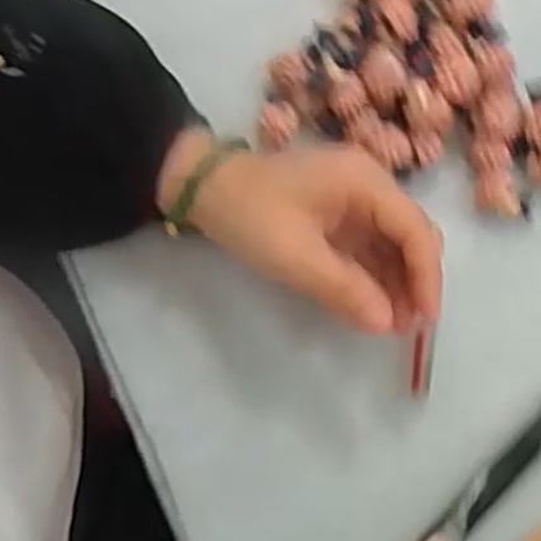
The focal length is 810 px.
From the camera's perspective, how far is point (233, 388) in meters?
0.393

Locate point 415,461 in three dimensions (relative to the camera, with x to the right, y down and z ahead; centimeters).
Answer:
(6.9, 9.0, 38.2)

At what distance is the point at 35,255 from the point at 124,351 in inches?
2.71

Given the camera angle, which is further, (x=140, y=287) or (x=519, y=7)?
(x=519, y=7)

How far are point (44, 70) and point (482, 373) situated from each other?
248 mm

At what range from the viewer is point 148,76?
0.372m

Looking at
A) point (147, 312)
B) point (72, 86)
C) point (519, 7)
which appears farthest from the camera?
point (519, 7)

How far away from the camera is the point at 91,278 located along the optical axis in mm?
405

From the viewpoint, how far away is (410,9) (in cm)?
39.3

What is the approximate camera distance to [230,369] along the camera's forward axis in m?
0.395

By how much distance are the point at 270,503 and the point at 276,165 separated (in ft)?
0.518

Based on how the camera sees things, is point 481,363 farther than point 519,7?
No

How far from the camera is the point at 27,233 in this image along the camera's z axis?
40.3 centimetres

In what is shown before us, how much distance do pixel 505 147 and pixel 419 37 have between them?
0.229 feet

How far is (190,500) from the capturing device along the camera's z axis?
1.259 ft

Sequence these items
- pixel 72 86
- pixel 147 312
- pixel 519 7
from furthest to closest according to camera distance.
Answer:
pixel 519 7 → pixel 147 312 → pixel 72 86

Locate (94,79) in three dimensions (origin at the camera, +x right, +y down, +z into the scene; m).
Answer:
(-0.079, -0.087, 0.366)

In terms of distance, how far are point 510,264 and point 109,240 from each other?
0.201m

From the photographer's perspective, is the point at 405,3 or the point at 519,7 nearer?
the point at 405,3

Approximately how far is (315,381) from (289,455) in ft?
0.120

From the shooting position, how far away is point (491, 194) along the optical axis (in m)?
0.400

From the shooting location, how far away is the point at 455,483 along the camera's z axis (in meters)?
0.380

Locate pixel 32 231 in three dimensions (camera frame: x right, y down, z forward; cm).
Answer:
(-11.6, -1.9, 40.2)
